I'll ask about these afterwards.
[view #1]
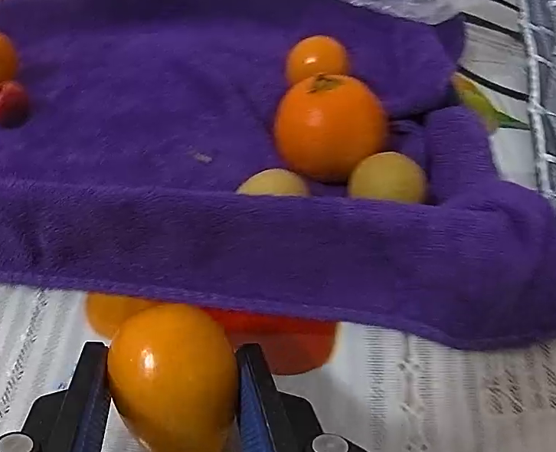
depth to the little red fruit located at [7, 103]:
20.2 centimetres
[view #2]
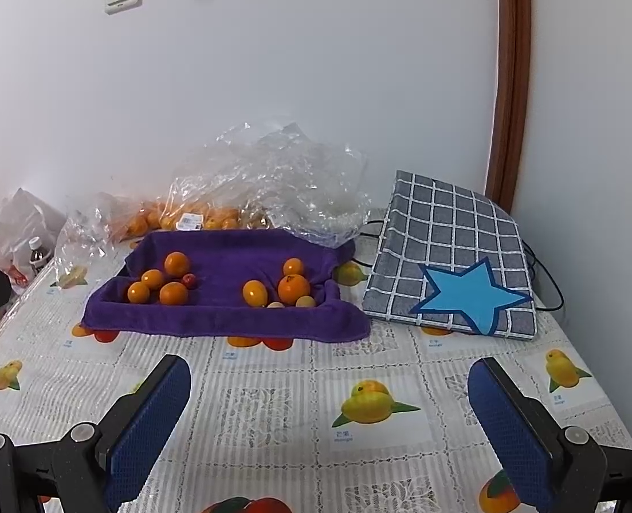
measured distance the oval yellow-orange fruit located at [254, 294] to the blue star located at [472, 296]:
29.4 centimetres
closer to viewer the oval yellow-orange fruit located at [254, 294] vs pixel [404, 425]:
Pixel [404, 425]
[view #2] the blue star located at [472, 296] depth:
44.5 centimetres
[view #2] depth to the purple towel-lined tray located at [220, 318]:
42.2 centimetres
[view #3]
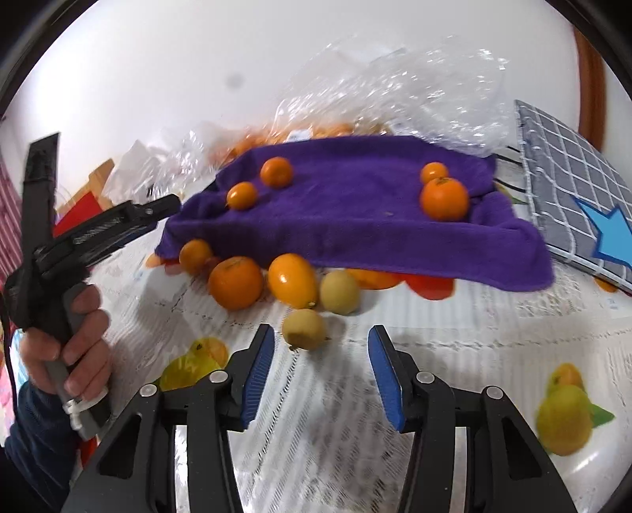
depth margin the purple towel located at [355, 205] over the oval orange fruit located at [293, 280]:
7.9 centimetres
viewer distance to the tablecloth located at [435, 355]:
12.5 centimetres
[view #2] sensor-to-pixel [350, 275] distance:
54.2 centimetres
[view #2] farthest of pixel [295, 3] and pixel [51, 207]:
Pixel [51, 207]
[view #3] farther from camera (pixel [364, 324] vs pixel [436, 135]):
Pixel [436, 135]
